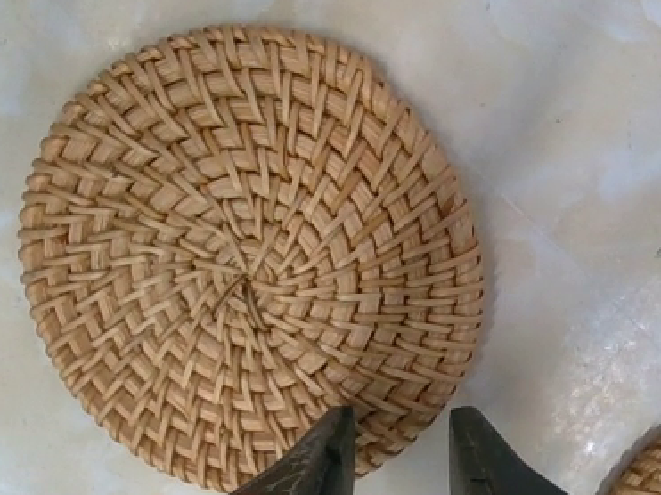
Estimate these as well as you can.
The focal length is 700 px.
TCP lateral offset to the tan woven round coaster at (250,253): left 3.1 cm
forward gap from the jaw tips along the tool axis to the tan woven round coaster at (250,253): 2.2 cm
